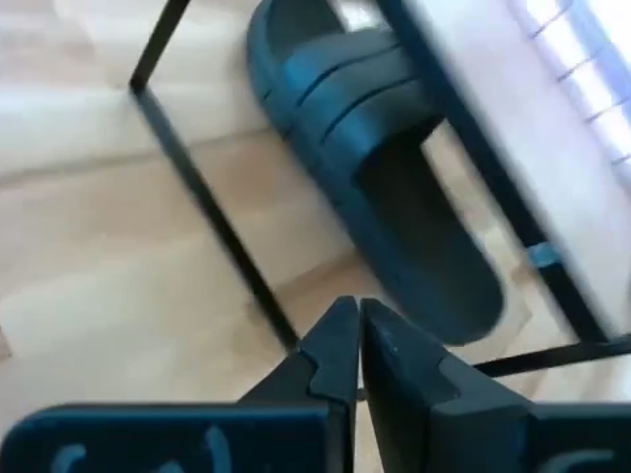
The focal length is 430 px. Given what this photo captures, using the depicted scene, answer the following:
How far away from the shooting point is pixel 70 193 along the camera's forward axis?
207 mm

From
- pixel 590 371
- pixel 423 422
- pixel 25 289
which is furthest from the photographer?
pixel 590 371

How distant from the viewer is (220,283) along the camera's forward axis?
23.5 centimetres

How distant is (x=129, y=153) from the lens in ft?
0.779

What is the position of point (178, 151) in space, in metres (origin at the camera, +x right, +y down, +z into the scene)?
(-0.083, -0.051, 0.258)

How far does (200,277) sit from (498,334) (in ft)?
0.937

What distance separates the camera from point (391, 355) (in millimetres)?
73

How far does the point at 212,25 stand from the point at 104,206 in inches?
7.29

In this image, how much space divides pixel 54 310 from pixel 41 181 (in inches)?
2.52

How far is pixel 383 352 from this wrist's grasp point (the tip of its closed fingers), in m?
0.033

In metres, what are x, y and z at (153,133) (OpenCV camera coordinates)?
(-0.096, -0.061, 0.252)

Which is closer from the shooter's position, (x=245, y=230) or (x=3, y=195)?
(x=3, y=195)

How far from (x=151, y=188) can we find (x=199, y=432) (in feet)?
0.731

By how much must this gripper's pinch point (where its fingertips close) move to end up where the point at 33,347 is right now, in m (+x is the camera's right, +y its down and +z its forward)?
(-0.125, 0.024, 0.061)

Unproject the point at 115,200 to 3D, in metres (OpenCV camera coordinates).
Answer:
(-0.103, -0.019, 0.219)

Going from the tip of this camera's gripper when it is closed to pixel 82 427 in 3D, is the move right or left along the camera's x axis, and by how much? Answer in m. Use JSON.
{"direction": "left", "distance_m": 0.030}

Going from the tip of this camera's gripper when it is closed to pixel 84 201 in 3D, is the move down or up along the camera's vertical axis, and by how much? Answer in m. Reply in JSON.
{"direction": "up", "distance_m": 0.038}

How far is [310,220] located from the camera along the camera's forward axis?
30.2cm

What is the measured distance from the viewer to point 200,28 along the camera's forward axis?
0.316m

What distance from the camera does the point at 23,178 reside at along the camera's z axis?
198mm

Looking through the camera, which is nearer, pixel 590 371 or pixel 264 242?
pixel 264 242

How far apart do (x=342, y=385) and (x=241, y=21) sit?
1.162 feet

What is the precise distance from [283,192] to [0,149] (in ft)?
0.523

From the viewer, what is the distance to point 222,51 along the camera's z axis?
1.051 ft

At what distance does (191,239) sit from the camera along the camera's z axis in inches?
9.31

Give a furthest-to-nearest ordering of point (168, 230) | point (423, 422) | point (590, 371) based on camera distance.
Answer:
point (590, 371) > point (168, 230) > point (423, 422)

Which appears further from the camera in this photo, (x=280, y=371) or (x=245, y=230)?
(x=245, y=230)
